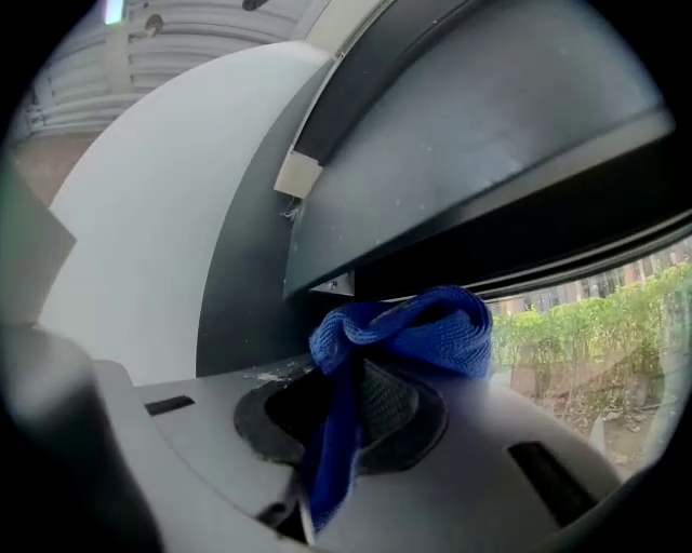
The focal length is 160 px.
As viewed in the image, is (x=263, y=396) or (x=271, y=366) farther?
(x=271, y=366)

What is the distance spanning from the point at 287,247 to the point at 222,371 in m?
0.086

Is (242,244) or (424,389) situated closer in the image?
(424,389)

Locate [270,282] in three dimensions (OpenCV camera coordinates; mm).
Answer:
(-48, 5, 96)

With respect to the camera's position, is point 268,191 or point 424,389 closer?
point 424,389

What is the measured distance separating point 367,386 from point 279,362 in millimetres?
54

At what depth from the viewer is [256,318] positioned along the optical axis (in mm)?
88

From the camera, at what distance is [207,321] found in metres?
0.073

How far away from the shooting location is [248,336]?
0.271ft

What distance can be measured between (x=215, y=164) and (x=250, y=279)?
0.499ft

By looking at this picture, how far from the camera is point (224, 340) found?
0.249 feet

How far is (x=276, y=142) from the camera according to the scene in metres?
0.117

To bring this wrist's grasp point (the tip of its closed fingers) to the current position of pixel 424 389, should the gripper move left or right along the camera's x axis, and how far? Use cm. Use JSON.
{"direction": "right", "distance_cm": 4.0}

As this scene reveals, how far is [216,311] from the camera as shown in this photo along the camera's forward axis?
0.075 m

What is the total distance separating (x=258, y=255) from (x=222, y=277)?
0.026 m

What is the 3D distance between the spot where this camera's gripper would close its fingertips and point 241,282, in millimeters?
77

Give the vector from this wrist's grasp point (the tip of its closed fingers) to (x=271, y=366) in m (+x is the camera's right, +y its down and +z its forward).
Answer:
(-0.038, 0.001, -0.023)

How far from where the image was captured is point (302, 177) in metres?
0.085

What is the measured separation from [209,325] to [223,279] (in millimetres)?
28

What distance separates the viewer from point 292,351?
9.5cm

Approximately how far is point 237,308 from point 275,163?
114 millimetres

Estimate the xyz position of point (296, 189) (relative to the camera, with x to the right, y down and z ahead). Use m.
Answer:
(-0.032, -0.053, 0.092)

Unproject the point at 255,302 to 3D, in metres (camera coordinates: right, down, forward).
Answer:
(-0.055, 0.017, 0.089)

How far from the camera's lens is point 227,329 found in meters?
0.078
